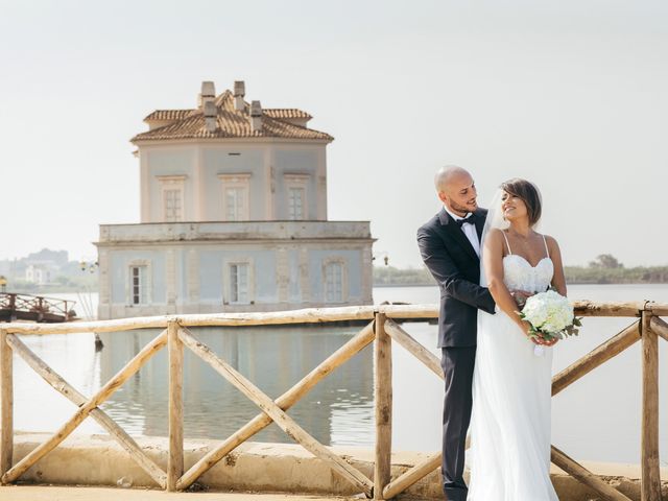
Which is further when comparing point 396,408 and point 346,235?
point 346,235

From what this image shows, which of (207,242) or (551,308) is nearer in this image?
(551,308)

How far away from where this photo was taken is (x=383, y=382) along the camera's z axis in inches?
241

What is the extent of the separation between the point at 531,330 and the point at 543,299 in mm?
148

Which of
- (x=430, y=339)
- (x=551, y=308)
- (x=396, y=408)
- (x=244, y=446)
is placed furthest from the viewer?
(x=430, y=339)

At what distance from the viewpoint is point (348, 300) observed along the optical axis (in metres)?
48.8

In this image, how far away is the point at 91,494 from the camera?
6.81 m

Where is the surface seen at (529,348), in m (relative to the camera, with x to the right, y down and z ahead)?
(0.88, 0.44, 5.29)

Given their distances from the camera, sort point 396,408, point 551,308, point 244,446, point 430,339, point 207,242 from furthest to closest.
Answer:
point 207,242 > point 430,339 > point 396,408 > point 244,446 > point 551,308

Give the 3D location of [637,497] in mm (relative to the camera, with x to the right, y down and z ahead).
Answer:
(1500, 1221, 5801)

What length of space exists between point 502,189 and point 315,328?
131 ft

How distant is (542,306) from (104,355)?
101 feet

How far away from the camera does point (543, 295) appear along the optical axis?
5.12 m

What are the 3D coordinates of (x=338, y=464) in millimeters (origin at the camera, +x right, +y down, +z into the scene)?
(25, 1148, 6277)

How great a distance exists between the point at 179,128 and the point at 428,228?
154 ft

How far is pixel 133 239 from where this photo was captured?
4838 cm

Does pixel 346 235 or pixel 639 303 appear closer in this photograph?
pixel 639 303

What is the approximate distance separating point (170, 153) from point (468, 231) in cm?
4610

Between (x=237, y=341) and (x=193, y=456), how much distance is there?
31.4 metres

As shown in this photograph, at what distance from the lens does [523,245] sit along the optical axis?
5.32 metres

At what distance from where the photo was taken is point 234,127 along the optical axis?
2020 inches

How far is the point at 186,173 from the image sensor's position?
1992 inches

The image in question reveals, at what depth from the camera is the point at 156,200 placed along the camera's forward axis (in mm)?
51438
